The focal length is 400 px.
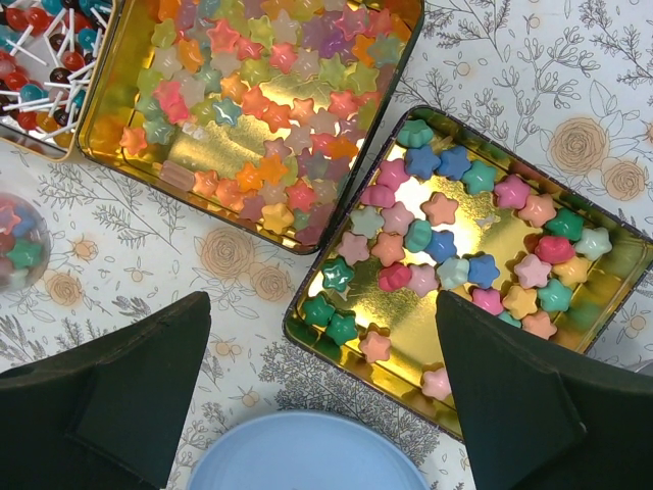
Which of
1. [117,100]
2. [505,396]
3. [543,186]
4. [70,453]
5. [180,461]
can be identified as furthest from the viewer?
[180,461]

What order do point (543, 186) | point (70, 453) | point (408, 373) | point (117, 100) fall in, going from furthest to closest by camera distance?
point (408, 373) → point (117, 100) → point (543, 186) → point (70, 453)

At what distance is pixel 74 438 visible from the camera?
0.07 metres

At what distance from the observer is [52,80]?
0.948ft

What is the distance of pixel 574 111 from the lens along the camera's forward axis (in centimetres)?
27.6

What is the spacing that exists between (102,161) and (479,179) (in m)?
0.25

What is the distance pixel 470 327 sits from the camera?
11.3 cm

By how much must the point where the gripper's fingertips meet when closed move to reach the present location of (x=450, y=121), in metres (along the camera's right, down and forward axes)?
(0.074, -0.094, 0.087)

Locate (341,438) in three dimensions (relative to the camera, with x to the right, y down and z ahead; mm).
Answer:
(11, 148, 313)

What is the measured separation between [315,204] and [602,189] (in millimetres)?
203

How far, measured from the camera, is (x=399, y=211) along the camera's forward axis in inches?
10.92

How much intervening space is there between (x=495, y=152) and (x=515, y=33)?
0.10 meters

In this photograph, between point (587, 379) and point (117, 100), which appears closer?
point (587, 379)

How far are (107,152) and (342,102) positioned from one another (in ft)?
0.56

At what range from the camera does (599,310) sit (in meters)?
0.25

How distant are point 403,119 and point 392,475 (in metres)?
0.27

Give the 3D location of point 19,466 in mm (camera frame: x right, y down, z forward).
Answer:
(-47, 33, 61)

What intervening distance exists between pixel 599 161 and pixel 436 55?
137 mm

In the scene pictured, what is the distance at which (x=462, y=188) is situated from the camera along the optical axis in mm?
283

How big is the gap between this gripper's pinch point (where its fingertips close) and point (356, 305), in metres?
0.15

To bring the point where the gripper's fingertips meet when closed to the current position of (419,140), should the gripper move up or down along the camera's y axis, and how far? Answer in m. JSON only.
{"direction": "up", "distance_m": 0.091}

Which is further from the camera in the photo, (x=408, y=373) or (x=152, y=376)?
(x=408, y=373)

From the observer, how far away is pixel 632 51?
0.880 feet

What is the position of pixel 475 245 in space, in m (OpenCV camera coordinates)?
(0.107, -0.003, 0.287)

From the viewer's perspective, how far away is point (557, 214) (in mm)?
273

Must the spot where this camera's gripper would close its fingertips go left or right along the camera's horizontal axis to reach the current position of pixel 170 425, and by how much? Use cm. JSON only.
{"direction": "left", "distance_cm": 4.2}

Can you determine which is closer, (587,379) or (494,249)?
(587,379)
